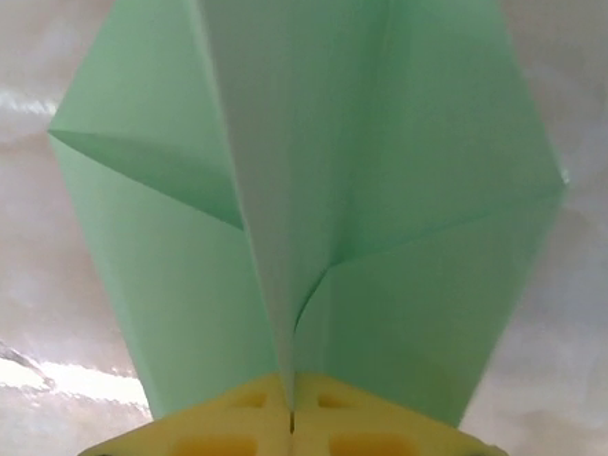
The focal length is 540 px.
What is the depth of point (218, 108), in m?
0.11
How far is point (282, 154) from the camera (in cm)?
11.1
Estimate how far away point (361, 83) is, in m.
0.11
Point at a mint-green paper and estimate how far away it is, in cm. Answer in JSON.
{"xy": [306, 150], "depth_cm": 11.1}
